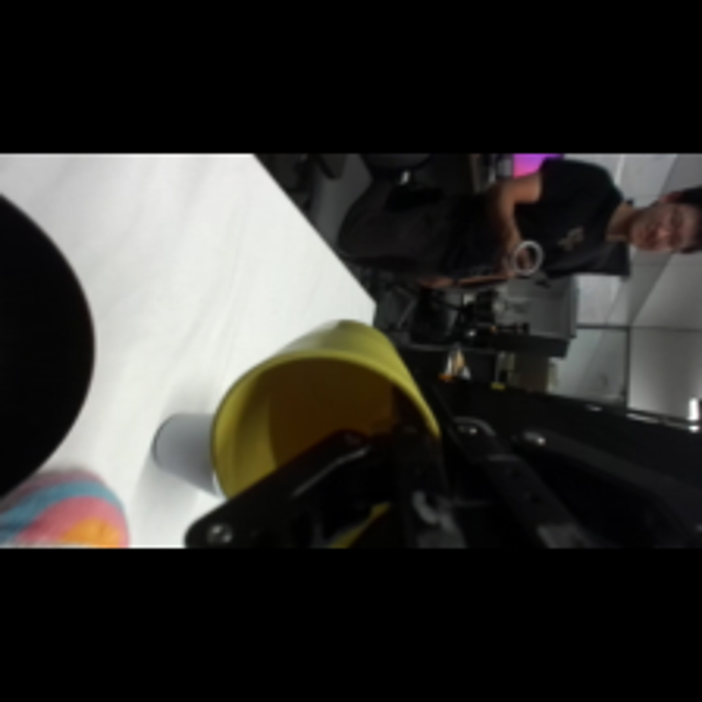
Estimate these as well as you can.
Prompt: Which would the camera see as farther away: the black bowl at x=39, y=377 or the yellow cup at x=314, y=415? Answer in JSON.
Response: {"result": "black bowl"}

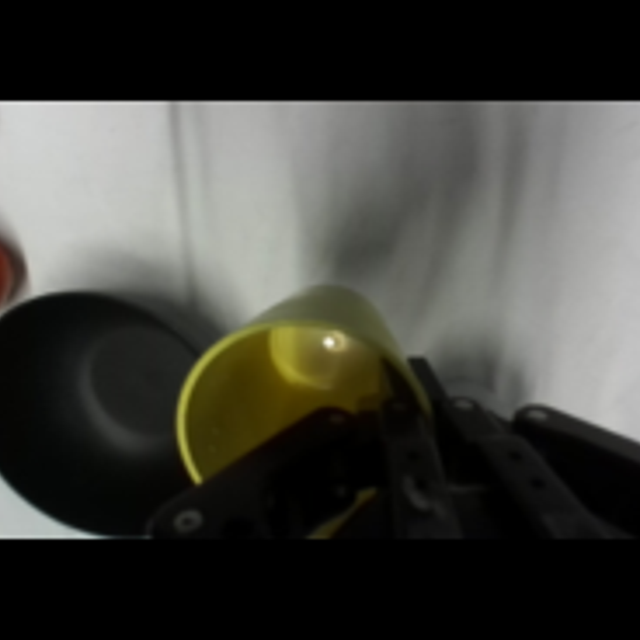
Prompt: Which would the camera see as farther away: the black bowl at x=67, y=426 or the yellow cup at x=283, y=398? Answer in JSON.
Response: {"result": "black bowl"}

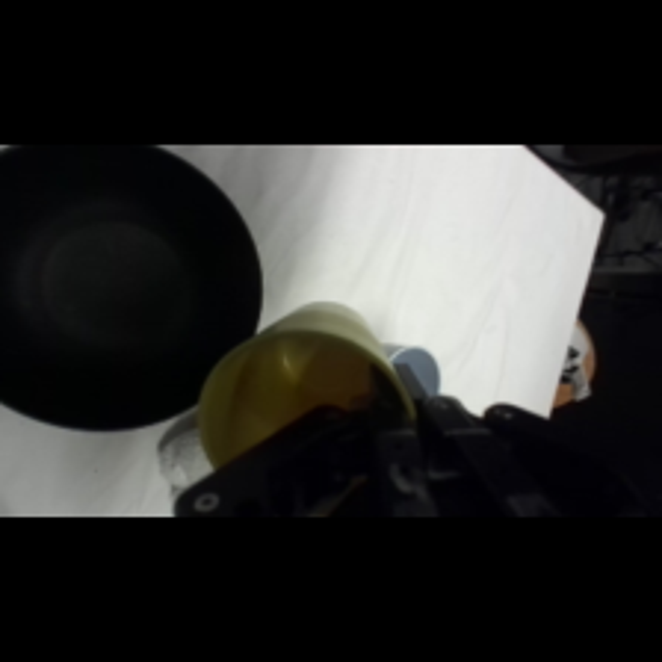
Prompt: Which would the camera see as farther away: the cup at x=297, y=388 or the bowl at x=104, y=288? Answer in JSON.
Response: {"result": "bowl"}

